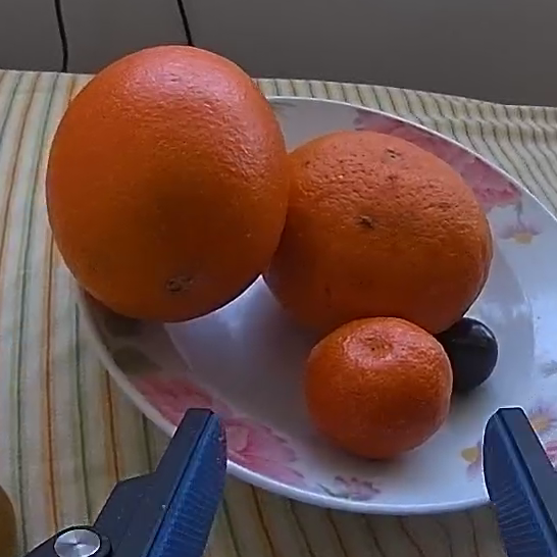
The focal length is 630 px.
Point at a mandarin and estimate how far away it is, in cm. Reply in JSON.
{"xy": [378, 387], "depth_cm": 14.6}
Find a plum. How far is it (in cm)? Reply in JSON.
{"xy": [473, 354], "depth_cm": 19.0}
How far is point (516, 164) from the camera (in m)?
0.332
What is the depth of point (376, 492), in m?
0.142
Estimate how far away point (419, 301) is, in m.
0.170
